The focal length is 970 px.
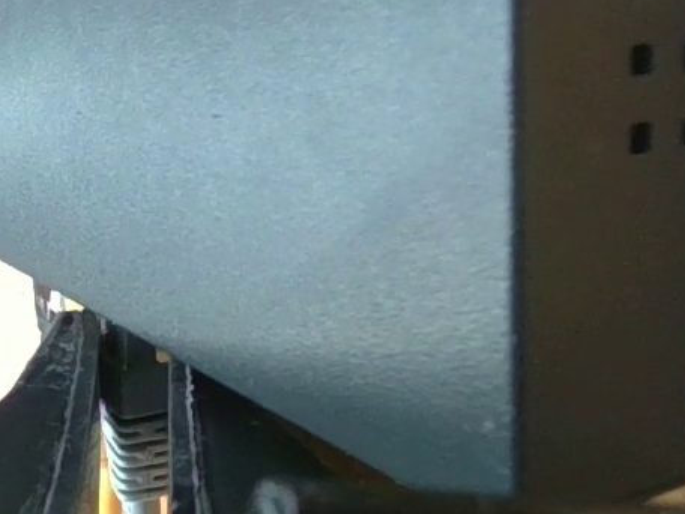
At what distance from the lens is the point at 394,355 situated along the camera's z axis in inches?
2.95

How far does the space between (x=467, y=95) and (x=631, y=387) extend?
0.077ft

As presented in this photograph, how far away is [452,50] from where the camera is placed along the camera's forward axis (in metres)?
0.065

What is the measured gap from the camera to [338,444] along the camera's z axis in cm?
8.3

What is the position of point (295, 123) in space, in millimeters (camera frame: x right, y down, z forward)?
(-4, -11, 80)

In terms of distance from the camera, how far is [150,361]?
0.395 ft

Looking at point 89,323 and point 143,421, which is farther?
point 89,323

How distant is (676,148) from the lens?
0.230 feet

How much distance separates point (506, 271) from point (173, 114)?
0.044 metres

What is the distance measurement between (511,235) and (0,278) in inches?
8.17

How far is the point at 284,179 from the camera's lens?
8.2cm

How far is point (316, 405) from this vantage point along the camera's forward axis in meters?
0.085

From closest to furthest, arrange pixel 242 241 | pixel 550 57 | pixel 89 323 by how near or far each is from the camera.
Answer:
pixel 550 57 < pixel 242 241 < pixel 89 323

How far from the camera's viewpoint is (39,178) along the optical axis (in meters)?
0.129

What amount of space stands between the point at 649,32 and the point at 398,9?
16 millimetres

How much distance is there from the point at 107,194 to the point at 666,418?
6.5 cm

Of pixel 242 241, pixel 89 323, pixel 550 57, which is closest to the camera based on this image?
pixel 550 57

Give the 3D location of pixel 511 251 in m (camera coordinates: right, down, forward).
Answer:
(0.010, 0.000, 0.065)

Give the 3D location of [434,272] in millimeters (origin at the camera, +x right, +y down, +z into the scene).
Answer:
(6, 1, 70)

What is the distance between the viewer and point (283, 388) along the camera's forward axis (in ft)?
0.290

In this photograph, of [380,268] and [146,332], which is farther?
[146,332]

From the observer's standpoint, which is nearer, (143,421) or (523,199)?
(523,199)
